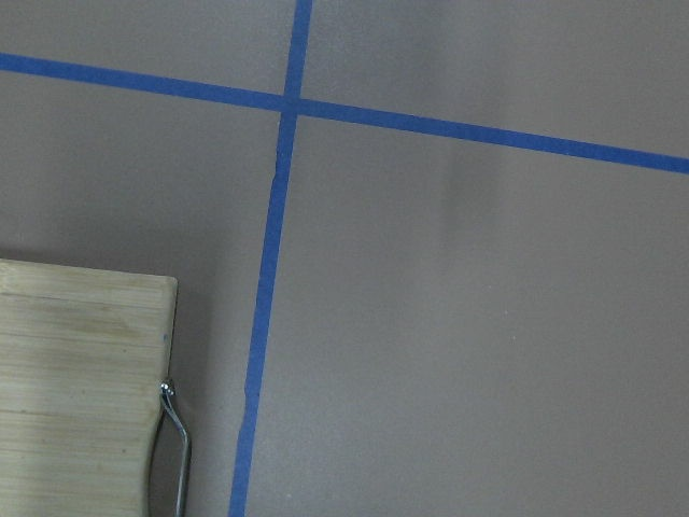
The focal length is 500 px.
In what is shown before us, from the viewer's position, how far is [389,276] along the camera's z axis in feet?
1.060

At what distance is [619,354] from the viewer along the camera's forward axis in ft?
1.109

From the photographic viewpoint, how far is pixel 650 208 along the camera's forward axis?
338 millimetres

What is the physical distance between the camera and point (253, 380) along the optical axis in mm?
316

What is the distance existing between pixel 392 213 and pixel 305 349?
0.104 meters

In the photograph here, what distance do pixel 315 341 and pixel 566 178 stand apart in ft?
0.651

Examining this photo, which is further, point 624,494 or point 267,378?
point 624,494

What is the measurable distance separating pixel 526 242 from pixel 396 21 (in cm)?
16.7

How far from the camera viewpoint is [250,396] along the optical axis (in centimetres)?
31.6

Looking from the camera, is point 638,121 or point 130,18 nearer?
point 130,18

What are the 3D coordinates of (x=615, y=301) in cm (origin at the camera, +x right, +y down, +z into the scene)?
(18.2, 3.0, 33.7)

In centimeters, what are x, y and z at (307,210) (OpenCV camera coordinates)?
(-2.5, -3.0, 31.7)

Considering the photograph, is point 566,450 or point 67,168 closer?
point 67,168

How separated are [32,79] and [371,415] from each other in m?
0.296

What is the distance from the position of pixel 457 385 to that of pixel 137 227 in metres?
0.228

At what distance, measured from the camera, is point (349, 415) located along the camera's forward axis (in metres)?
0.322

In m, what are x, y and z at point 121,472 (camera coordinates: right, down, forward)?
(-0.132, 0.126, 0.291)

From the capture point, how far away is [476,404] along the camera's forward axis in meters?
0.330

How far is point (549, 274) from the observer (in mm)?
332

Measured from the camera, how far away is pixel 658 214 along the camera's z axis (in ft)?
1.110

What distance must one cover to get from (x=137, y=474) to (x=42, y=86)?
24.0 centimetres
